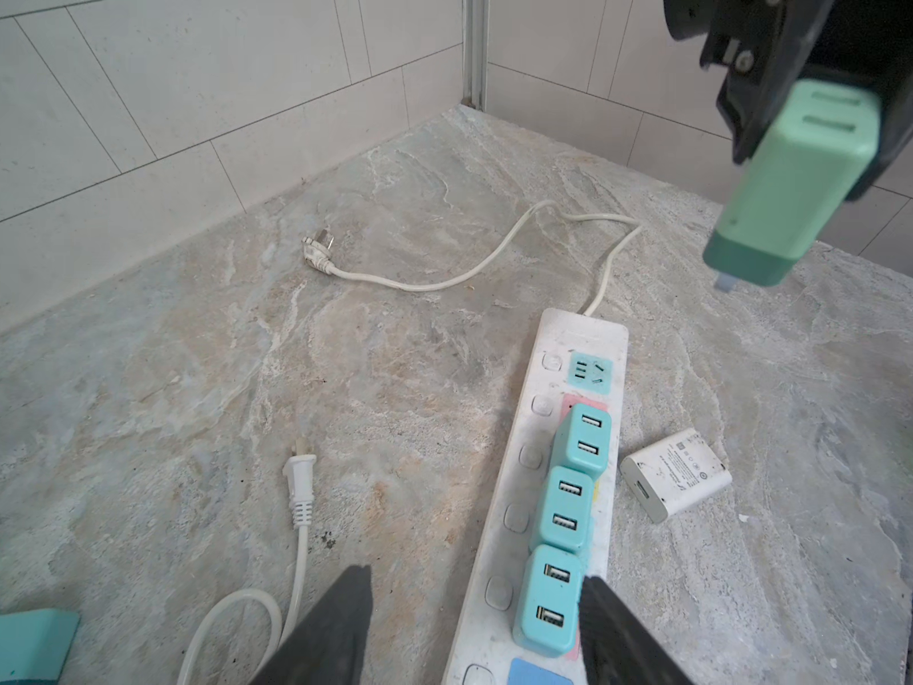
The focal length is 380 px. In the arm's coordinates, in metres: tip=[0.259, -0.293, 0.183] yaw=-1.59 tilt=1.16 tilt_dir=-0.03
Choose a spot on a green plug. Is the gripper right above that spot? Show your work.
Green plug: at (819, 146)
Spot straight below the gripper: (475, 645)
Offset right in the image ≈ 0.088 m
Offset up in the image ≈ 0.080 m
Image right, in the arm's axes = (cos(yaw), sin(yaw)) = (cos(-1.59), sin(-1.59)) = (-0.019, -1.000)
Image up, in the arm's axes = (-sin(yaw), cos(yaw)) = (1.000, -0.019)
Move = offset right · image right + offset up · image up = 0.088 · (-0.019, -1.000) + 0.080 · (1.000, -0.019) = (0.078, -0.090) m
Target = tip + move = (0.259, -0.293) + (0.078, -0.090) = (0.337, -0.383) m
Length of the move = √(0.078² + (-0.090)²) = 0.119 m
Lined up (within 0.02 m)? 0.119 ≥ 0.02, so no
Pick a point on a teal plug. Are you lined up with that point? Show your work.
Teal plug: at (579, 450)
Spot straight below the gripper: (475, 645)
Offset right in the image ≈ 0.061 m
Offset up in the image ≈ 0.082 m
Image right, in the arm's axes = (cos(yaw), sin(yaw)) = (cos(-1.59), sin(-1.59)) = (-0.019, -1.000)
Image up, in the arm's axes = (-sin(yaw), cos(yaw)) = (1.000, -0.019)
Move = offset right · image right + offset up · image up = 0.061 · (-0.019, -1.000) + 0.082 · (1.000, -0.019) = (0.081, -0.063) m
Target = tip + move = (0.259, -0.293) + (0.081, -0.063) = (0.340, -0.356) m
Length of the move = √(0.081² + (-0.063)²) = 0.103 m
Lined up (within 0.02 m)? 0.103 ≥ 0.02, so no
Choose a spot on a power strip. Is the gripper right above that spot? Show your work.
Power strip: at (575, 341)
Spot straight below the gripper: (475, 645)
Offset right in the image ≈ 0.087 m
Offset up in the image ≈ 0.200 m
Image right, in the arm's axes = (cos(yaw), sin(yaw)) = (cos(-1.59), sin(-1.59)) = (-0.019, -1.000)
Image up, in the arm's axes = (-sin(yaw), cos(yaw)) = (1.000, -0.019)
Move = offset right · image right + offset up · image up = 0.087 · (-0.019, -1.000) + 0.200 · (1.000, -0.019) = (0.198, -0.091) m
Target = tip + move = (0.259, -0.293) + (0.198, -0.091) = (0.457, -0.384) m
Length of the move = √(0.198² + (-0.091)²) = 0.218 m
Lined up (within 0.02 m)? 0.218 ≥ 0.02, so no
